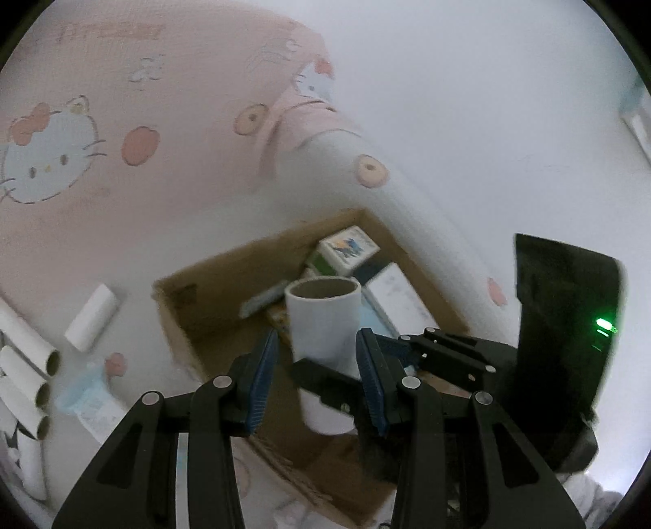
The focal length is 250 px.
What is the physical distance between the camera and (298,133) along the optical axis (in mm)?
361

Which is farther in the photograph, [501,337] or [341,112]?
[341,112]

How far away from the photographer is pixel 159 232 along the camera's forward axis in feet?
1.193

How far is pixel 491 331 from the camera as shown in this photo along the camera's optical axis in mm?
281

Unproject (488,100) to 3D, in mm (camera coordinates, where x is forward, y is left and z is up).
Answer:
(274, -284, 289)

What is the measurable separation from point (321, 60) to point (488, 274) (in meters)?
0.495

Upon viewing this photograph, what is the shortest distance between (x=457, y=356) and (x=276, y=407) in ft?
0.844

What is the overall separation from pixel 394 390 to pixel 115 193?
442mm

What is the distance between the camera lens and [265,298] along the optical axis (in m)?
0.305

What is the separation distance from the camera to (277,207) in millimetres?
456

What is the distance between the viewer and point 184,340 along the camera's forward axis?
140mm

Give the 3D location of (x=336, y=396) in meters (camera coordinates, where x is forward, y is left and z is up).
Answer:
(0.101, -0.007, -0.056)

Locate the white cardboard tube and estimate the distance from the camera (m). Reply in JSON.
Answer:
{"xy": [324, 313], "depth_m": 0.109}

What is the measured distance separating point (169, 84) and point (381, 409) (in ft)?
1.448

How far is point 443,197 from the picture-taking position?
373mm

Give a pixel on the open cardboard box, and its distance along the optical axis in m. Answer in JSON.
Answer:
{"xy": [183, 309], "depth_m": 0.192}

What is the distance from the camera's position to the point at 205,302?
21.0 centimetres

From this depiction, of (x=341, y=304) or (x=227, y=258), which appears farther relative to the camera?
(x=227, y=258)

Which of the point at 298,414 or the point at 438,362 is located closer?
the point at 438,362
